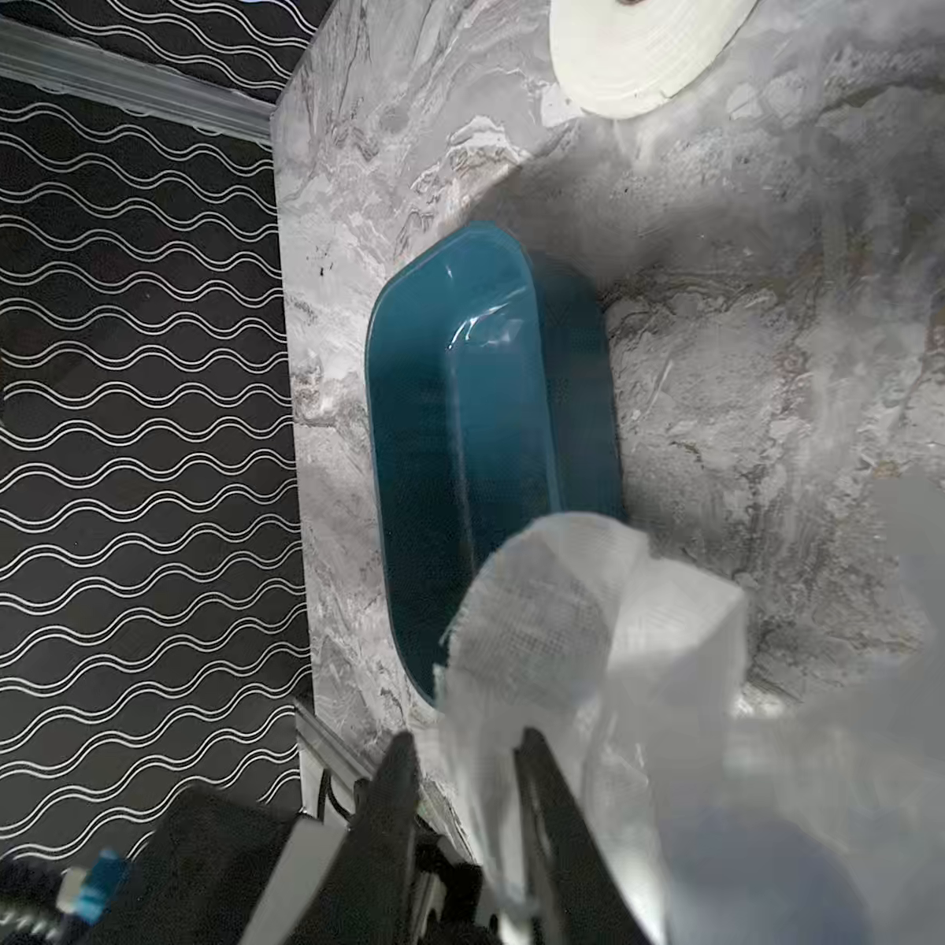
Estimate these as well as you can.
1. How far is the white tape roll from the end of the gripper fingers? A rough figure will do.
28 centimeters.
